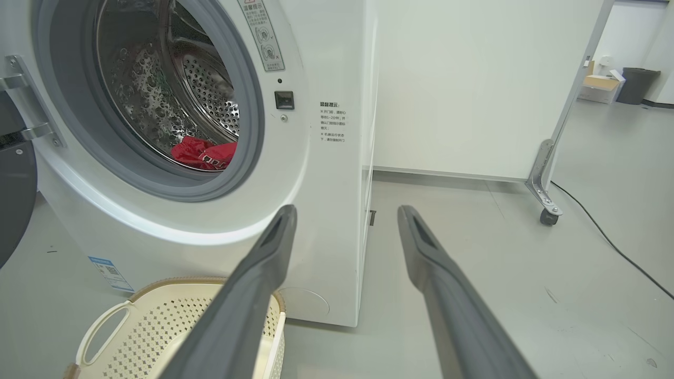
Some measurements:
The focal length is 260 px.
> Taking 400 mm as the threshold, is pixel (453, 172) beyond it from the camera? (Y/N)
Y
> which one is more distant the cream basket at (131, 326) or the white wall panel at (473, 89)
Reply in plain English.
Between the white wall panel at (473, 89) and the cream basket at (131, 326), the one that lies farther from the camera is the white wall panel.
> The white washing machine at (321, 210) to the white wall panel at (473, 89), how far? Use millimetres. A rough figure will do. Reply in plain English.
Measured point to point, the white washing machine at (321, 210) and the white wall panel at (473, 89) are 671 mm apart.
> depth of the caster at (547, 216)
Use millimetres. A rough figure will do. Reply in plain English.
Along the camera's viewing axis, the caster at (547, 216) is 768 mm out.
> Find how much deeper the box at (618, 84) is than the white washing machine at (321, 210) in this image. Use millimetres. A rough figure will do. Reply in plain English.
The depth gap between the white washing machine at (321, 210) and the farther box at (618, 84) is 1615 mm.
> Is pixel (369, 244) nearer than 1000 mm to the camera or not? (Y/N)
Y
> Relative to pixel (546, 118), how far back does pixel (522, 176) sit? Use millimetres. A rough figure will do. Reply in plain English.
Measured from the camera, pixel (522, 176) sits behind pixel (546, 118) by 120 mm.
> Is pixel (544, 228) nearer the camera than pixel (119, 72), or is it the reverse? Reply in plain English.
Between pixel (544, 228) and pixel (119, 72), the lens is nearest to pixel (119, 72).
